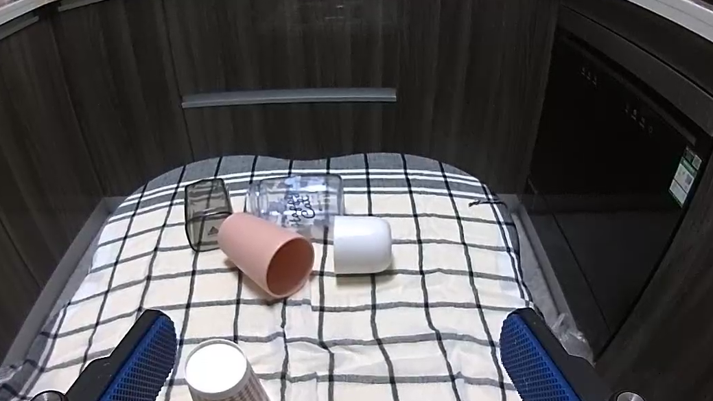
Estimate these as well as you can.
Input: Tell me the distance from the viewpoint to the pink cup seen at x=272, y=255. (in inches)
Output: 17 in
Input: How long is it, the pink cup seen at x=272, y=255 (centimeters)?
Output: 12 cm
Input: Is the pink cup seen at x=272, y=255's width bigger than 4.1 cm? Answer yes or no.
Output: Yes
